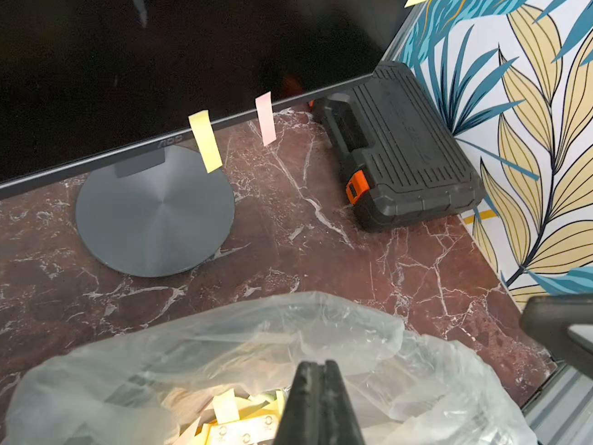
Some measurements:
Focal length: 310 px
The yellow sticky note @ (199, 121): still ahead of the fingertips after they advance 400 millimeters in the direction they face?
No.
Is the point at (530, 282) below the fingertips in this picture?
No.
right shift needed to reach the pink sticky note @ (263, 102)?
No.
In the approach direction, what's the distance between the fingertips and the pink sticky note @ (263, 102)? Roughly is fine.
28 centimeters more.
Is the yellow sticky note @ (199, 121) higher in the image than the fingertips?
Yes.
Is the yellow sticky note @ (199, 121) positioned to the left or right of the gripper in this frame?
Easy: left.
